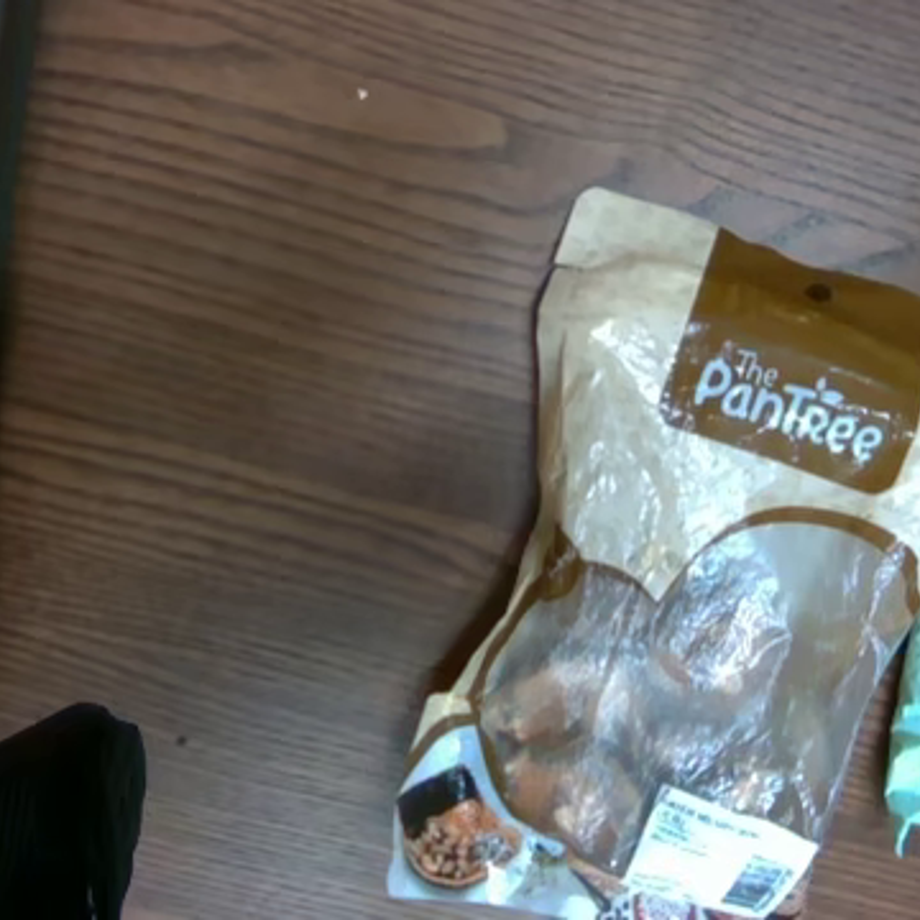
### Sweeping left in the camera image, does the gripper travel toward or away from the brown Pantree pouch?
Away from.

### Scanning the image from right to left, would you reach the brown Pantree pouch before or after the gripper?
Before.

